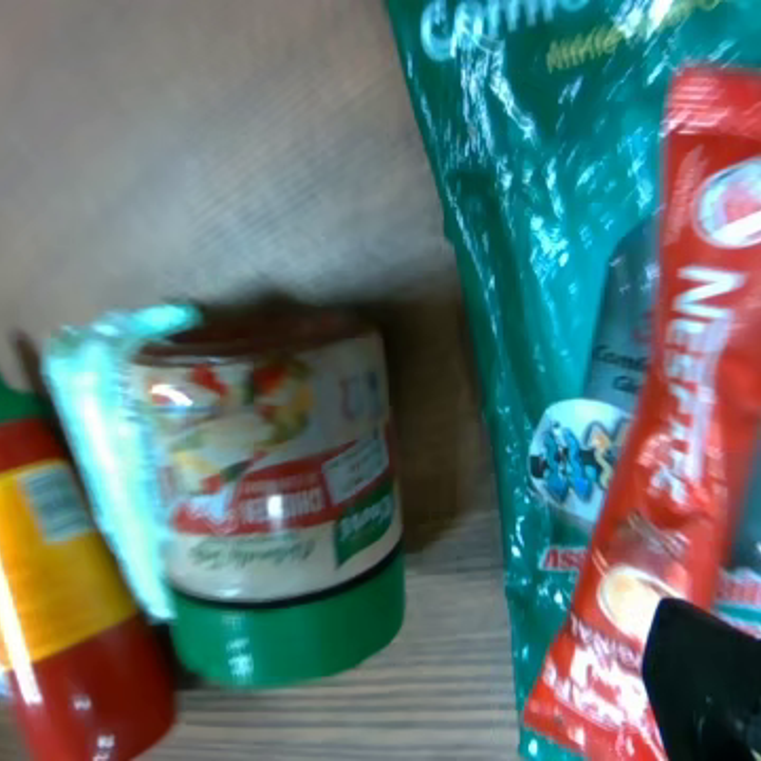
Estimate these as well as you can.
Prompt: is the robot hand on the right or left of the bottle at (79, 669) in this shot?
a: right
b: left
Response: a

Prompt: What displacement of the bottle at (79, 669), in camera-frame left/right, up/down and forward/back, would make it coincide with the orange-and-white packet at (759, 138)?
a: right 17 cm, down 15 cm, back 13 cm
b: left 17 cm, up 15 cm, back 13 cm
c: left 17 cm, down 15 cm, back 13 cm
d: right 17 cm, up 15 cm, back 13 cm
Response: d

